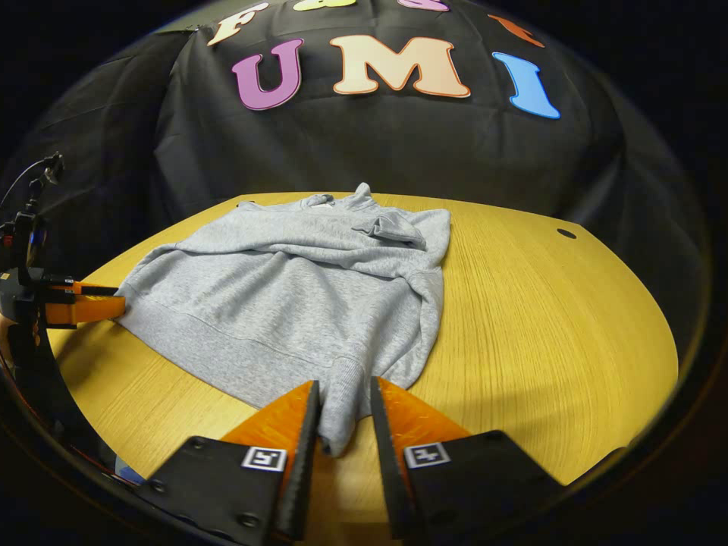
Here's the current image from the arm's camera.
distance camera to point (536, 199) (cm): 56.0
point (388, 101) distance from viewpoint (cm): 50.9
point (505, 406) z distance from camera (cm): 13.1
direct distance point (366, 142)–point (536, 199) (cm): 53.6
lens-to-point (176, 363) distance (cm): 15.7
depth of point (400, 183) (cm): 65.9
